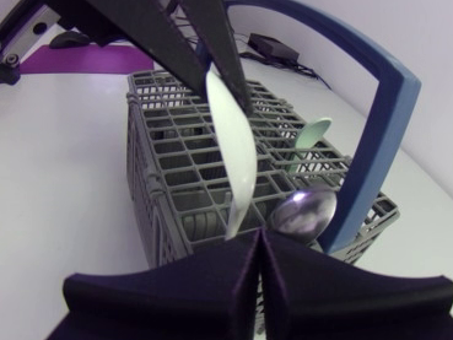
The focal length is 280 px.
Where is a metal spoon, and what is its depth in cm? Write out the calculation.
Location: (306, 215)
Edges: (289, 197), (323, 231)
Apparent span = √((323 - 289)² + (231 - 197)²) = 48 px
Real span ≈ 2.0 cm
Depth = focal length · real span / apparent span = 280 · 2.0 / 48 = 11.7 cm
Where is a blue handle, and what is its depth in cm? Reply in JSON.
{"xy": [386, 117], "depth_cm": 9.8}
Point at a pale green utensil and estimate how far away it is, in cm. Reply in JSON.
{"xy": [312, 134], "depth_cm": 19.6}
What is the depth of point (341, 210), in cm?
11.5
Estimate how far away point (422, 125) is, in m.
0.594
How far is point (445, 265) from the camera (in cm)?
32.4
